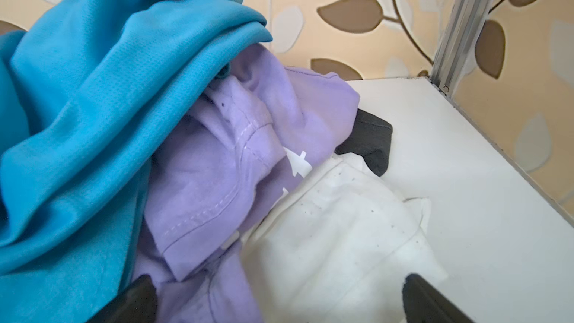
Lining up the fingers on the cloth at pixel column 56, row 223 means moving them 3 inches to the left and 1 inch up.
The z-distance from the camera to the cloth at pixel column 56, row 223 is 4 inches.
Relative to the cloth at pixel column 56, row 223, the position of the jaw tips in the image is lower.
